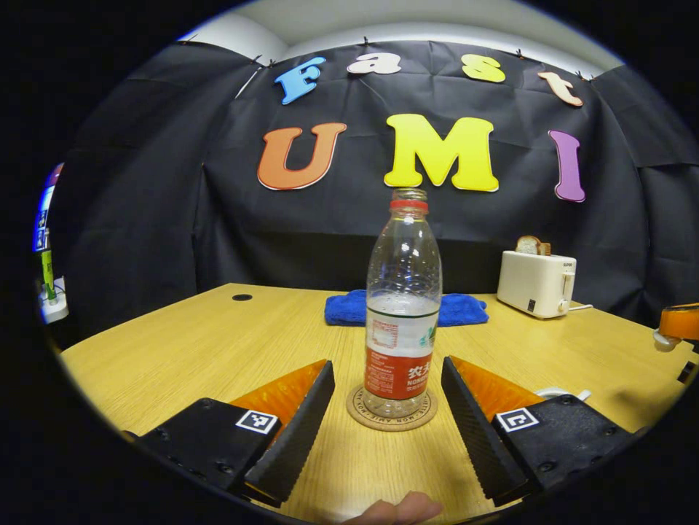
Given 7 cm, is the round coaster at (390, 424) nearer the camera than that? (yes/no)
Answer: no
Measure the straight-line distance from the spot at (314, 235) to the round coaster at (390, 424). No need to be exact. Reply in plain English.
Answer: The distance separating the spot at (314, 235) and the round coaster at (390, 424) is roughly 55 cm.
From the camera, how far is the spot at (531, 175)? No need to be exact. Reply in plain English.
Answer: In camera coordinates, the spot at (531, 175) has a depth of 49 cm.
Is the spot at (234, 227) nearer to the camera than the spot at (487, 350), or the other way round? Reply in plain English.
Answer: Of the spot at (487, 350) and the spot at (234, 227), the camera is closer to the spot at (487, 350).
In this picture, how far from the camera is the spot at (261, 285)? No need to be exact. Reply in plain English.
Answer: Along the camera's viewing axis, the spot at (261, 285) is 70 cm out.
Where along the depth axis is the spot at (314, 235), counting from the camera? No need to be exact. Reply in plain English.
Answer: Relative to the camera, the spot at (314, 235) sits at a depth of 63 cm.
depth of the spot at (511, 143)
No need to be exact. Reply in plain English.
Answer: Along the camera's viewing axis, the spot at (511, 143) is 49 cm out.
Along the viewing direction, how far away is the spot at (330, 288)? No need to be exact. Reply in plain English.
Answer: From the lens, the spot at (330, 288) is about 65 cm away.
